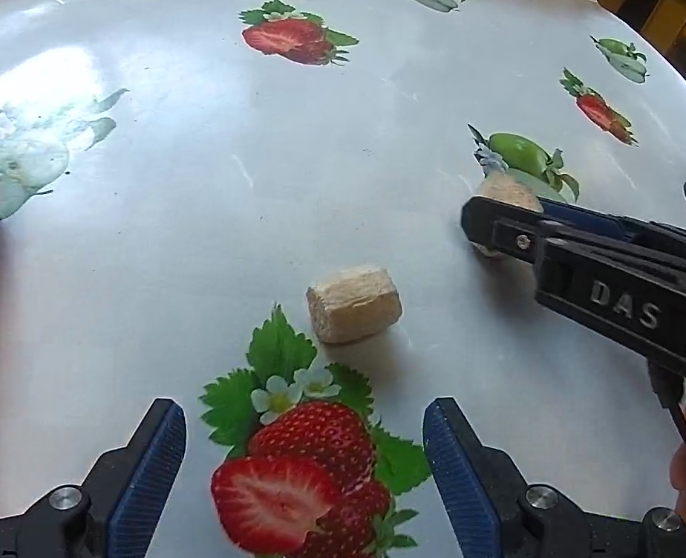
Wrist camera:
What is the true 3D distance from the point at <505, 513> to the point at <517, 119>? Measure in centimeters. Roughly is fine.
~27 cm

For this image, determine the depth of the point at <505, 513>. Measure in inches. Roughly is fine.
3 in, roughly.

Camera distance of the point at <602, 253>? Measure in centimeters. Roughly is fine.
About 11 cm from the camera.

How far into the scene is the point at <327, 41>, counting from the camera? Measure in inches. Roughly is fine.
Looks like 11 in.

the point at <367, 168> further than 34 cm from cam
Nope.

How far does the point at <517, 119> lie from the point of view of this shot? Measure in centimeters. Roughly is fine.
It's 28 cm away.

